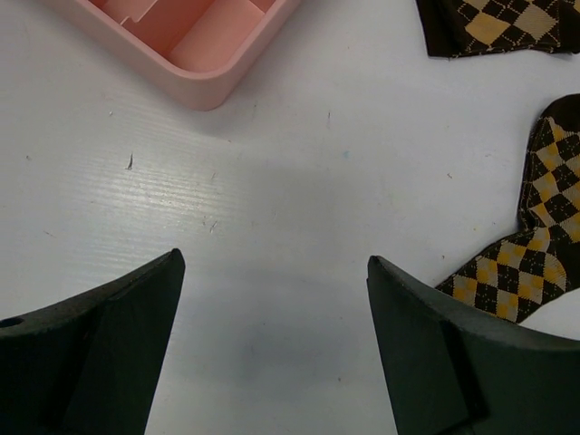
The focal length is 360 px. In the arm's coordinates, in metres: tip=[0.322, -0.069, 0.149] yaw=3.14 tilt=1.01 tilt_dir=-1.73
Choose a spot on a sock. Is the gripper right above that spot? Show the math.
Sock: at (528, 267)
Going straight down, the gripper lands at: (240, 259)
Gap right in the image: about 0.268 m
Gap up in the image: about -0.005 m
Image right, in the arm's axes = (cos(yaw), sin(yaw)) = (cos(3.14), sin(3.14)) = (-1.000, 0.002)
Image up, in the arm's axes = (-sin(yaw), cos(yaw)) = (-0.002, -1.000)
Move = gap right * image right + gap up * image up = 0.268 * (-1.000, 0.002) + (-0.005) * (-0.002, -1.000) = (-0.268, 0.006) m
Target = tip + move = (0.322, -0.069) + (-0.268, 0.006) = (0.054, -0.063) m
Length of the move = sqrt((-0.268)^2 + 0.006^2) = 0.268 m
Lined up (within 0.02 m)? 0.268 >= 0.02, so no
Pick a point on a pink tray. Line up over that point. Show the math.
Pink tray: at (194, 47)
Going straight down, the gripper lands at: (240, 259)
Gap right in the image: about -0.042 m
Gap up in the image: about 0.169 m
Image right, in the arm's axes = (cos(yaw), sin(yaw)) = (cos(3.14), sin(3.14)) = (-1.000, 0.002)
Image up, in the arm's axes = (-sin(yaw), cos(yaw)) = (-0.002, -1.000)
Move = gap right * image right + gap up * image up = -0.042 * (-1.000, 0.002) + 0.169 * (-0.002, -1.000) = (0.042, -0.169) m
Target = tip + move = (0.322, -0.069) + (0.042, -0.169) = (0.364, -0.238) m
Length of the move = sqrt(0.042^2 + (-0.169)^2) = 0.174 m
Lined up before the move (within 0.02 m)? 0.174 >= 0.02, so no
